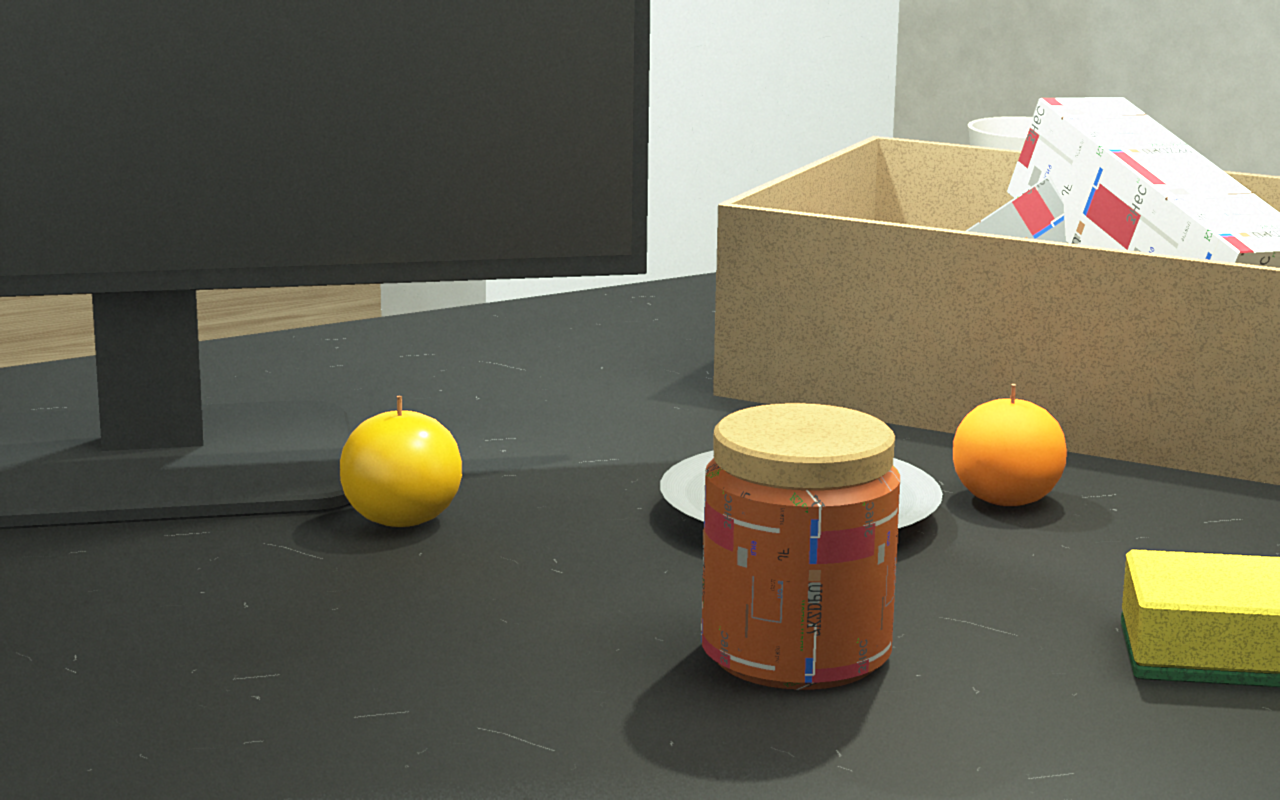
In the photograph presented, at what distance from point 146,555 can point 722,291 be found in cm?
40.9

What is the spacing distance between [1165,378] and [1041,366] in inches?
2.79

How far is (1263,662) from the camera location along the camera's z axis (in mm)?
948

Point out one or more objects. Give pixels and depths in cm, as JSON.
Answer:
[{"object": "jar", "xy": [800, 545], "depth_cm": 91.7}]

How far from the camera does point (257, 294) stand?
14.669ft

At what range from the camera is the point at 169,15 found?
1.133 meters

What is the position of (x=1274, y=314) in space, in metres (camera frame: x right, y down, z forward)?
(0.342, -0.046, 1.181)

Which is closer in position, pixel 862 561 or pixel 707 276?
pixel 862 561

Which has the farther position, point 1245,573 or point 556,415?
point 556,415

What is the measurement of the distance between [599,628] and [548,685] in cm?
6.6

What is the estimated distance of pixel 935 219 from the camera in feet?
5.009

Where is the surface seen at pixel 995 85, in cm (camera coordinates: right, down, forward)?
(72.7, -64.4, 448.0)

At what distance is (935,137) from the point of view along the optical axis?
4.590 meters

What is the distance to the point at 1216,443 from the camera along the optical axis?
3.985ft

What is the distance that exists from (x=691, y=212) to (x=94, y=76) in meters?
1.518

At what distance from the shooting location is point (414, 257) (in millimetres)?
1196

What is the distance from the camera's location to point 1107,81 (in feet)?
14.216

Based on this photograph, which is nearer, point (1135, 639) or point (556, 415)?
point (1135, 639)
